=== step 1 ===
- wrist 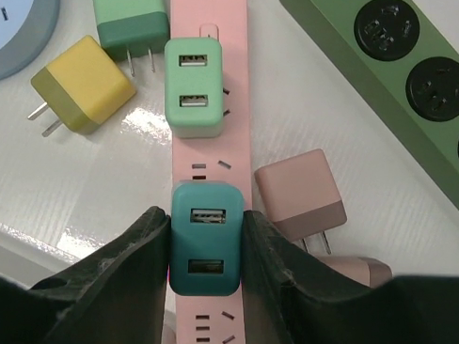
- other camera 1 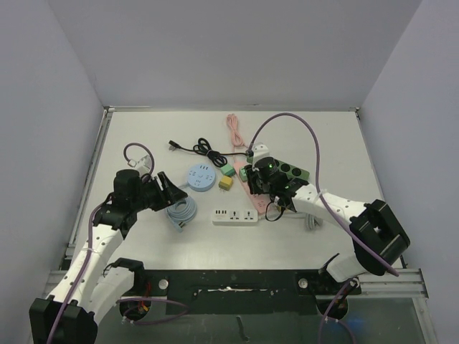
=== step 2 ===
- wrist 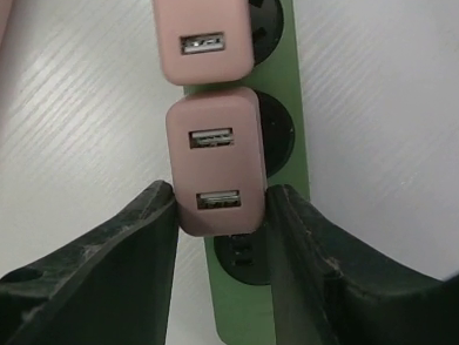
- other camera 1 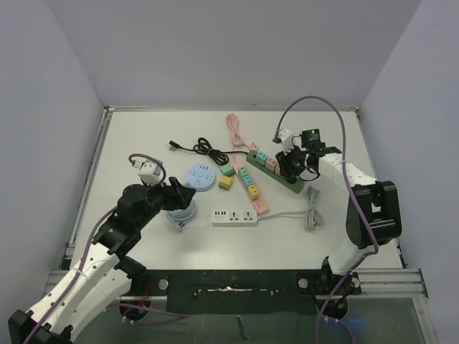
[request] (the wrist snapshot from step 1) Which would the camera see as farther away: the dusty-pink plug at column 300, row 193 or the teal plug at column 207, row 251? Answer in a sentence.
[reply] Between the dusty-pink plug at column 300, row 193 and the teal plug at column 207, row 251, the greater distance from the camera belongs to the dusty-pink plug.
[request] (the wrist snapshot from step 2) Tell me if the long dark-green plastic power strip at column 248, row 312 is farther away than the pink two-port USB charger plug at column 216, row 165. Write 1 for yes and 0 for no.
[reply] 1
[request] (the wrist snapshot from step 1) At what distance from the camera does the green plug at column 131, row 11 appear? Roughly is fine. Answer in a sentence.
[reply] The green plug at column 131, row 11 appears at a camera distance of 0.21 m.
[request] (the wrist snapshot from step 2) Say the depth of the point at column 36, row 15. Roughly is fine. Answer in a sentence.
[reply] The point at column 36, row 15 has a depth from the camera of 0.19 m.
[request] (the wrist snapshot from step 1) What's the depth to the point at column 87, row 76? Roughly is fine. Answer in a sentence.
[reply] Looking through the camera, the point at column 87, row 76 is about 0.20 m away.
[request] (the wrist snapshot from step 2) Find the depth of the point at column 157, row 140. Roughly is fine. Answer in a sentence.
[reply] In camera coordinates, the point at column 157, row 140 has a depth of 0.21 m.
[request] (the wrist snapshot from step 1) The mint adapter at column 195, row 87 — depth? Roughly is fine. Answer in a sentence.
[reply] From where the picture was taken, the mint adapter at column 195, row 87 is about 0.16 m away.
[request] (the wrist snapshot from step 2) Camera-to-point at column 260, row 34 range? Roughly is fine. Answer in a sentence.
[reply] The distance between the lens and the point at column 260, row 34 is 0.17 m.
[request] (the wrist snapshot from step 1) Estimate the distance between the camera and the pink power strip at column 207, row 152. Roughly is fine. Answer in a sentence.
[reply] The pink power strip at column 207, row 152 has a depth from the camera of 0.20 m.
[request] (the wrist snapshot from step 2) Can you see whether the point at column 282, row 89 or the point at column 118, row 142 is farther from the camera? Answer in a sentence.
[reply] Depth comparison of the point at column 282, row 89 and the point at column 118, row 142: the farther is the point at column 118, row 142.
